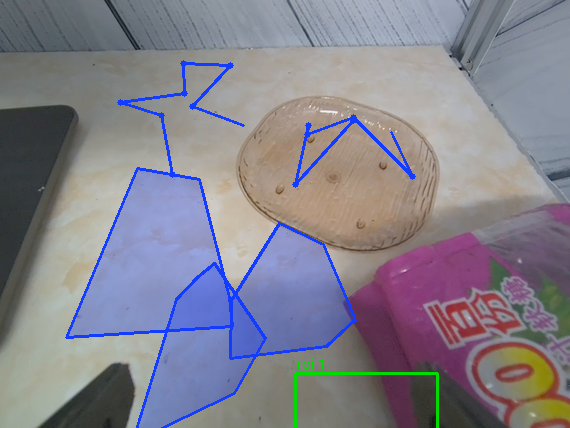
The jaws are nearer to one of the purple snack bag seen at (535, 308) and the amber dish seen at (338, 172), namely the purple snack bag.
